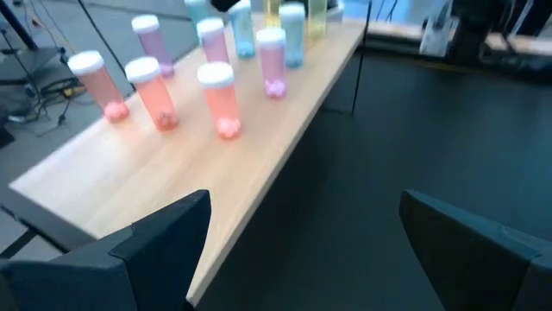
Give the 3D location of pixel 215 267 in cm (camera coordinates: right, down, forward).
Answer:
(-4.0, 6.8, 17.5)

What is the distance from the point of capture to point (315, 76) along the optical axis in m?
0.305

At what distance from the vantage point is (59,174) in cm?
23.0

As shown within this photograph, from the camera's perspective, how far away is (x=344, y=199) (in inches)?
14.45

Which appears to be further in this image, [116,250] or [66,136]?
[66,136]

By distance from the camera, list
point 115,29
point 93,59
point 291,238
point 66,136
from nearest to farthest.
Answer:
point 93,59
point 291,238
point 66,136
point 115,29

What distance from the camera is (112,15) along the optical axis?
3187mm

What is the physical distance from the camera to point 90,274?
5.0 centimetres

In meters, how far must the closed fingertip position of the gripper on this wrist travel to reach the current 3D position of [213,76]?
0.141

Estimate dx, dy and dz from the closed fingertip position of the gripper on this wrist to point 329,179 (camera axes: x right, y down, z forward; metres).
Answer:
(0.061, 0.010, 0.282)

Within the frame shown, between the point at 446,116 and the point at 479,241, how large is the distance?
46.3 centimetres

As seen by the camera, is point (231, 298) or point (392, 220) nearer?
point (231, 298)

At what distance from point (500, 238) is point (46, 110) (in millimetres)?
2673

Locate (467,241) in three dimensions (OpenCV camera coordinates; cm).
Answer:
(4.9, 2.2, 7.2)

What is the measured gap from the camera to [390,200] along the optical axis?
1.182 feet

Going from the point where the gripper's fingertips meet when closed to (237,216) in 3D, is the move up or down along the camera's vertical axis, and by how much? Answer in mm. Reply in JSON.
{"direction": "down", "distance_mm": 21}

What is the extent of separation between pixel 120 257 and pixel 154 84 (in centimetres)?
20.1

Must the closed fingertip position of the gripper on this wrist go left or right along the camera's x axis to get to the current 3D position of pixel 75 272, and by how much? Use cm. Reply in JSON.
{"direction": "left", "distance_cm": 4.5}

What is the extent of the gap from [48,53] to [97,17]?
3.361 ft

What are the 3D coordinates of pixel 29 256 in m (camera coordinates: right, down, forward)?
(-1.139, 0.449, 1.267)

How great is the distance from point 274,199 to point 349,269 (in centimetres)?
12.8

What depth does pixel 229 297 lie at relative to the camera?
296mm

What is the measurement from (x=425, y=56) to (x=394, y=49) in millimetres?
64

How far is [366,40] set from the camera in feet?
2.067

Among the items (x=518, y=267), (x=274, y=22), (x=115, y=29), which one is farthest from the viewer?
(x=115, y=29)

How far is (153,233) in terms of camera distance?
7.1cm
